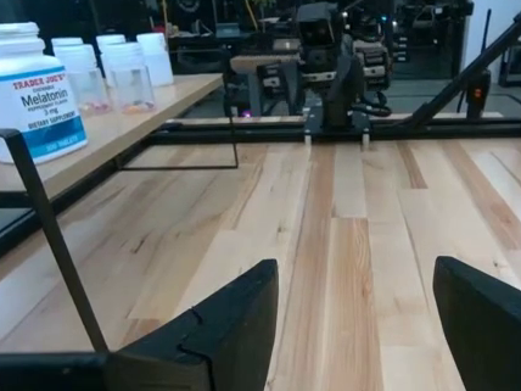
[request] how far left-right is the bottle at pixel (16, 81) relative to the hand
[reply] left: 7.8 inches
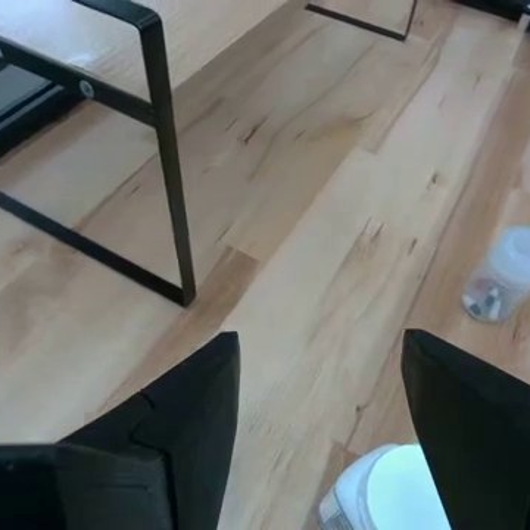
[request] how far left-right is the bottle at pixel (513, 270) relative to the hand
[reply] right: 5.0 inches
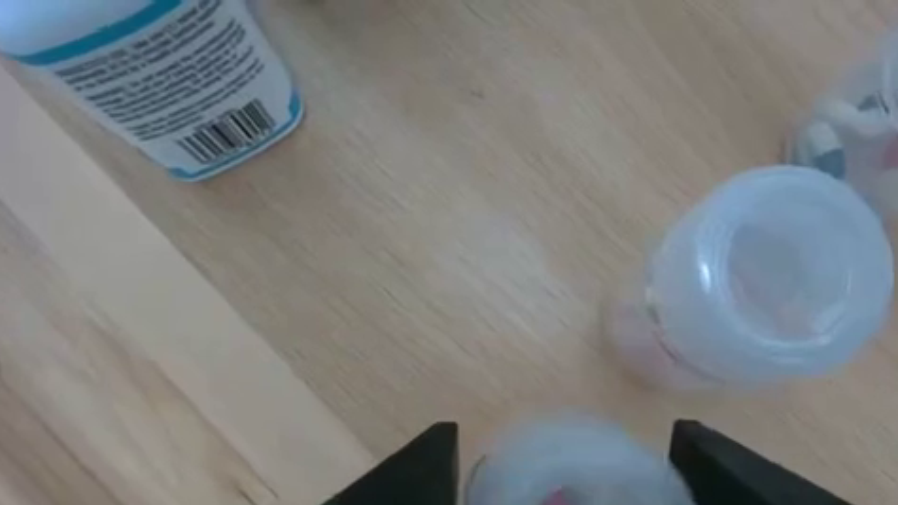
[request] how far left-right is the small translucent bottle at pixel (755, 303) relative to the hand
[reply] right: 1.1 inches
